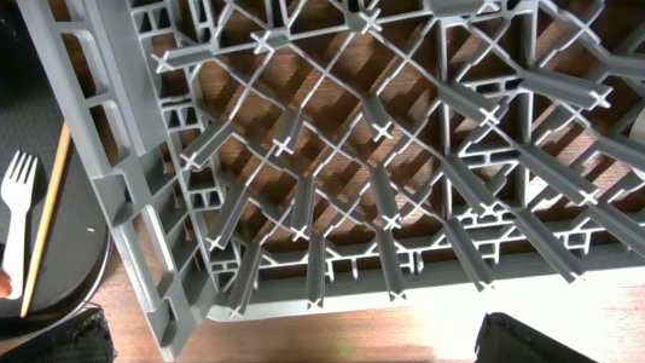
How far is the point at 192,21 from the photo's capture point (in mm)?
265

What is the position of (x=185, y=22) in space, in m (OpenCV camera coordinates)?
(-0.095, -0.110, 0.266)

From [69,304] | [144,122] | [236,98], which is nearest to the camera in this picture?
[144,122]

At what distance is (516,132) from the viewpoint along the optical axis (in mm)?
290

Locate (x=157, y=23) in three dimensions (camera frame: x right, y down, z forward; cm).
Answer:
(-11.2, -10.7, 26.0)

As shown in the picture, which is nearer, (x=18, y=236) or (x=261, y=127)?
(x=261, y=127)

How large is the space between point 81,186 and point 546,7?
0.370 metres

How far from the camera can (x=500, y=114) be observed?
27.9 cm

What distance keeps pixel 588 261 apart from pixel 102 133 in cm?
36.9

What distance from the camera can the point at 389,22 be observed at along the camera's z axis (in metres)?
0.266

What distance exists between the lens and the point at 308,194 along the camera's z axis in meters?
0.275

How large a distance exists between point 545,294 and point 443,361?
113 millimetres

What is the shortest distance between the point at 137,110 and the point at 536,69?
26.1 centimetres

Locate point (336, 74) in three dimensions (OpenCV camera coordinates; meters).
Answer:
(0.009, -0.074, 0.274)

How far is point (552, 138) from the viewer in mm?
301

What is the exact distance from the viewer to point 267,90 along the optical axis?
0.287 meters

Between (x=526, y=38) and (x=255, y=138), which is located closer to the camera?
(x=526, y=38)

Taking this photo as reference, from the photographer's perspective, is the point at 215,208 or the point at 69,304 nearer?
the point at 215,208

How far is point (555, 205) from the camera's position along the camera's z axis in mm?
317

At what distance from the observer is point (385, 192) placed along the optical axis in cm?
25.3

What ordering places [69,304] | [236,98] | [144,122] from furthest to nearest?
[69,304], [236,98], [144,122]

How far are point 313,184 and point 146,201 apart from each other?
4.57 inches

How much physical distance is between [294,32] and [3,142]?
0.260m
